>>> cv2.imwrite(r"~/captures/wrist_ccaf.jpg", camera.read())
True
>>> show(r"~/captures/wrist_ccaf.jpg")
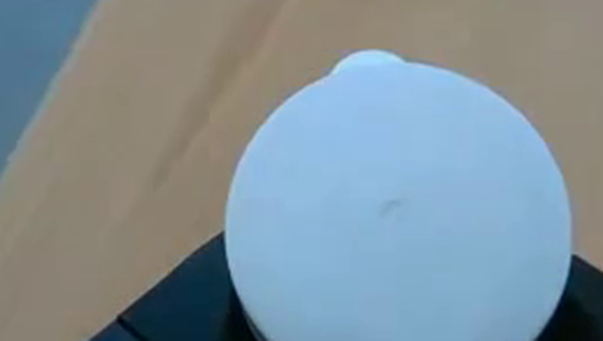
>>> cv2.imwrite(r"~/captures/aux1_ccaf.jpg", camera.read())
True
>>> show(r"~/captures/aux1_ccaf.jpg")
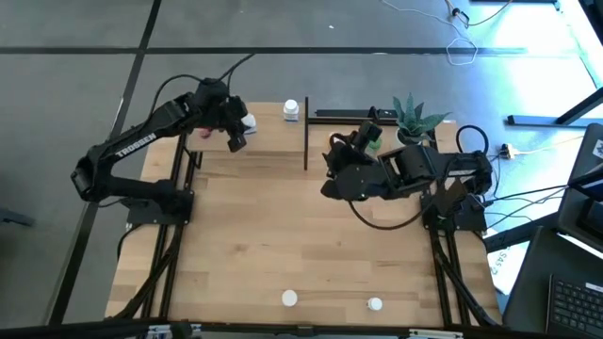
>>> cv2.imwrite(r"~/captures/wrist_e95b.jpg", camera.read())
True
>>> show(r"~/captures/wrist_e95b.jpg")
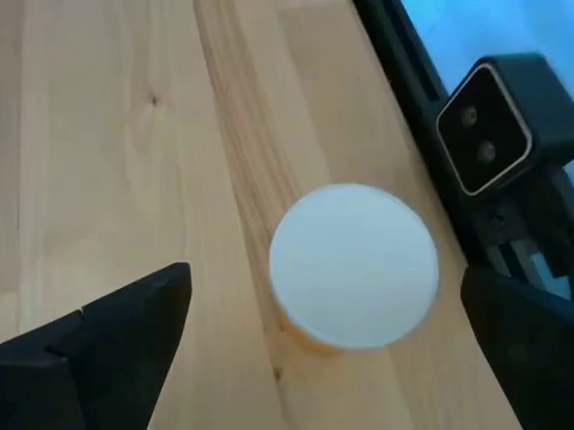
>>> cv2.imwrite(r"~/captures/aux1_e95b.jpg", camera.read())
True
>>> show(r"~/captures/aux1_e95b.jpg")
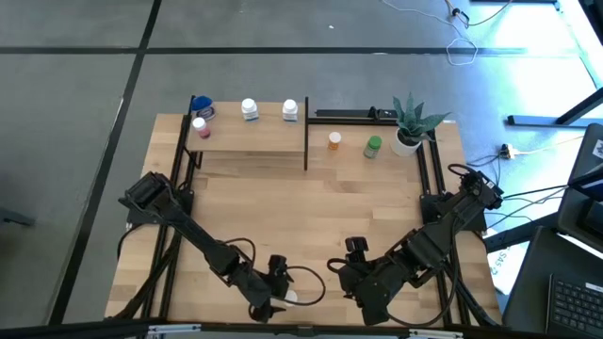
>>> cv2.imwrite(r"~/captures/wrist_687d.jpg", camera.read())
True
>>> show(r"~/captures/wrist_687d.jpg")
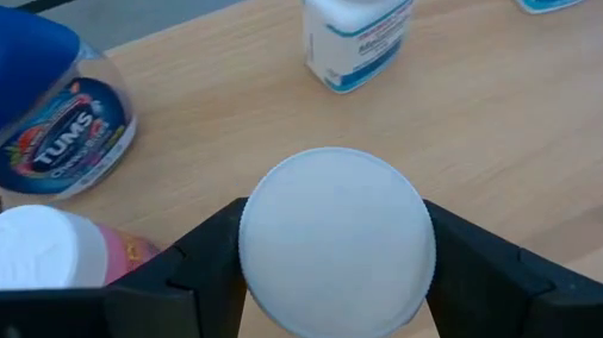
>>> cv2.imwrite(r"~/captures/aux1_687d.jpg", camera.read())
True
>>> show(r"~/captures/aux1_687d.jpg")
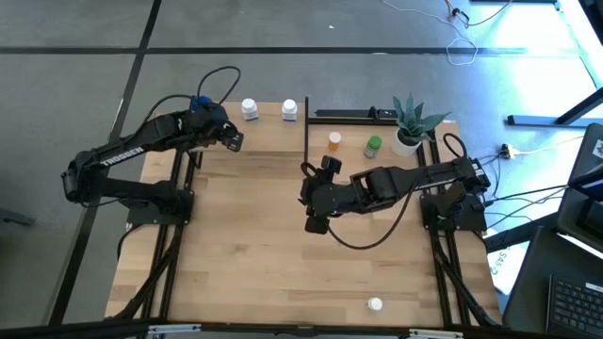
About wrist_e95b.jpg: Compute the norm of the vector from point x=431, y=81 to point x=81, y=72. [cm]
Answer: 19.2 cm
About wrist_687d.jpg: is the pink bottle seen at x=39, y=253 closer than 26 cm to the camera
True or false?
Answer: True
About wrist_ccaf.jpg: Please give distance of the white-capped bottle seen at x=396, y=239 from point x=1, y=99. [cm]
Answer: 156.6 cm
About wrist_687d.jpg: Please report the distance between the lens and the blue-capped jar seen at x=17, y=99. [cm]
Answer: 13.3 cm
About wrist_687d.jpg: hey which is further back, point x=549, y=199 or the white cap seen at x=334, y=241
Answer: Point x=549, y=199
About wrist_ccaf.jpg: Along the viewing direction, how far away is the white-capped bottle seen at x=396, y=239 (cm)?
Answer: 8.3 cm
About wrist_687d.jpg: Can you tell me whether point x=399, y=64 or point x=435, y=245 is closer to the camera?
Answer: Point x=435, y=245
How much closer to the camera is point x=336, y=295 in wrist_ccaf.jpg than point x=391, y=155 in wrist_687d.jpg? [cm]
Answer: 12.2 cm
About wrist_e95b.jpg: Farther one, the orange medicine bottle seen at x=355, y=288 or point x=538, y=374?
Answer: The orange medicine bottle seen at x=355, y=288
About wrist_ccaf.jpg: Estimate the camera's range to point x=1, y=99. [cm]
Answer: 151.7 cm
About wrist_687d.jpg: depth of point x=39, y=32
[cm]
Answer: 13.4 cm
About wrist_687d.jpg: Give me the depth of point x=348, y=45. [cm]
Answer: 17.1 cm
